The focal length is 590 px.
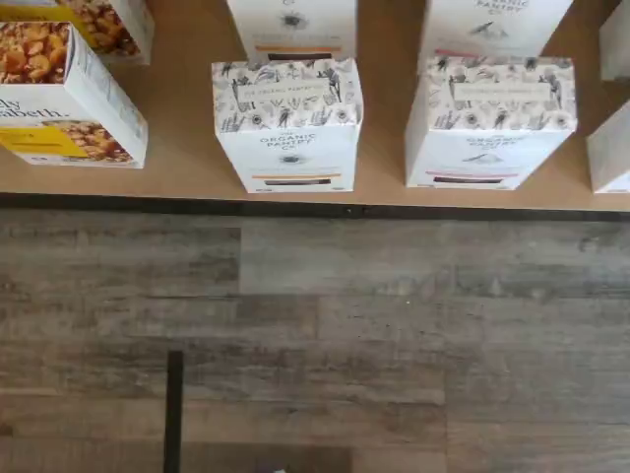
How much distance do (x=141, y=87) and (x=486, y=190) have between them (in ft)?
1.362

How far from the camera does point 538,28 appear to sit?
565 mm

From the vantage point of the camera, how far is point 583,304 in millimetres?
706

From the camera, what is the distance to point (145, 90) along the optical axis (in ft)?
2.288

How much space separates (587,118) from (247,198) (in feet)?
1.298

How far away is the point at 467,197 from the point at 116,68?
43.4 centimetres

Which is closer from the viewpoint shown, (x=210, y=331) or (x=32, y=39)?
(x=32, y=39)

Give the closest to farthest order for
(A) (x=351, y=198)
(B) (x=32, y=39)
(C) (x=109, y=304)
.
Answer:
(B) (x=32, y=39) → (A) (x=351, y=198) → (C) (x=109, y=304)

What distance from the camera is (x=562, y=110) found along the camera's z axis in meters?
0.488

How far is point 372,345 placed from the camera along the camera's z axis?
704 mm

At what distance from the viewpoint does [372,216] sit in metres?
0.721

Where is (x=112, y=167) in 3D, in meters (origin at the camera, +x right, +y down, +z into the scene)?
(-0.239, -0.091, 0.675)

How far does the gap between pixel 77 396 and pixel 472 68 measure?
56.4 cm

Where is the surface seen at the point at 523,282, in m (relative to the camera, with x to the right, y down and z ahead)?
(0.239, 0.042, 0.714)

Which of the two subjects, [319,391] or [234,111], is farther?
[319,391]

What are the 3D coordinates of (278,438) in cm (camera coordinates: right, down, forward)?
(-5.2, 21.9, 68.7)

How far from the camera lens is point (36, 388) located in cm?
70.7

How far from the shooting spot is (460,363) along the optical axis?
2.283 feet

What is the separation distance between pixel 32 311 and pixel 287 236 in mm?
322

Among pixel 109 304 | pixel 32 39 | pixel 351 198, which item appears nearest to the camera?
pixel 32 39

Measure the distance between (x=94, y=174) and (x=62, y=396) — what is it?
0.862 ft

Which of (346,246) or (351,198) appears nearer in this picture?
(351,198)

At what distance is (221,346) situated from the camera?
0.709m
